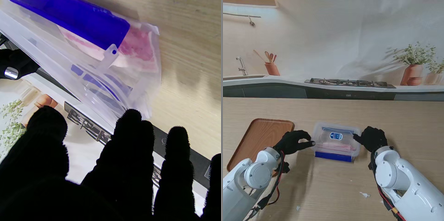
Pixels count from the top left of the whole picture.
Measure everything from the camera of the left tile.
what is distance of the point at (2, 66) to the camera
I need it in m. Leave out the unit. 0.231
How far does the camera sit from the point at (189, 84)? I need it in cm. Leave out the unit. 18.1
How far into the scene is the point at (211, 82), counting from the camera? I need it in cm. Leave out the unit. 15.3
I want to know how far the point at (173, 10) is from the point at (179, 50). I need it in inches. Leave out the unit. 1.6
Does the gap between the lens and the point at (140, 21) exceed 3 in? Yes.
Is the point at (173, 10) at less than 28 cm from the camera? Yes.
